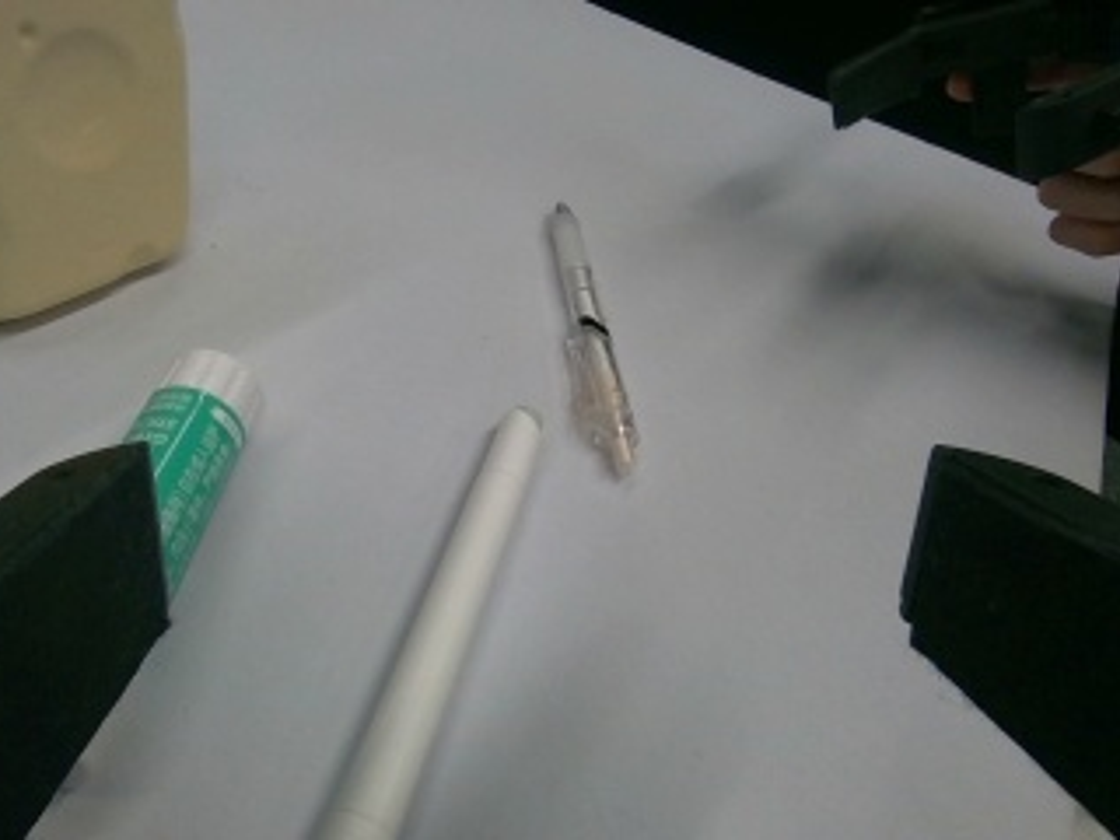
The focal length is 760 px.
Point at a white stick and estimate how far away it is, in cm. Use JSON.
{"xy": [376, 792], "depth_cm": 14.2}
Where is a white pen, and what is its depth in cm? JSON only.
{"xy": [603, 404], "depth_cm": 23.6}
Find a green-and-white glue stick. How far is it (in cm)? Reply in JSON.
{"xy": [194, 425], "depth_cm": 17.4}
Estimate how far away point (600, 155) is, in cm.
38.6
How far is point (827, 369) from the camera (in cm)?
29.0
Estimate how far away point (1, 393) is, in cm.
20.2
